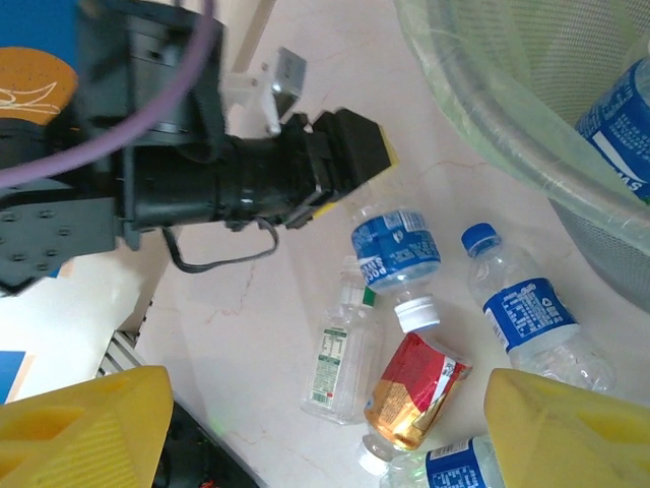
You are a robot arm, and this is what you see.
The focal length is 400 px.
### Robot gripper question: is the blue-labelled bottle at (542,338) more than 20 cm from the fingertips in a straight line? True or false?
true

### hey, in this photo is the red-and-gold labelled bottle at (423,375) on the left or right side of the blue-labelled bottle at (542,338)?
left

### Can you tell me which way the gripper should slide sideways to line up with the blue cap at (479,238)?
right

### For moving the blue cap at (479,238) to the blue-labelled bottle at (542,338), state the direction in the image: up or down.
down

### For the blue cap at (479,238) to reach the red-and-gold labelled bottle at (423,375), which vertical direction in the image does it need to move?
down

